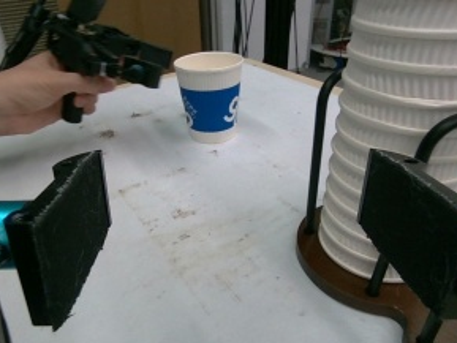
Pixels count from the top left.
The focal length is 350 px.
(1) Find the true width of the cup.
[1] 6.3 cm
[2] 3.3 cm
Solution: [1]
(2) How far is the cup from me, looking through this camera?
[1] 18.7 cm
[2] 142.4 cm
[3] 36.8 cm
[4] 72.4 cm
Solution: [3]
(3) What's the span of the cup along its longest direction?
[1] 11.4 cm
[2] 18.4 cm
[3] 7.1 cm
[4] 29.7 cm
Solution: [1]
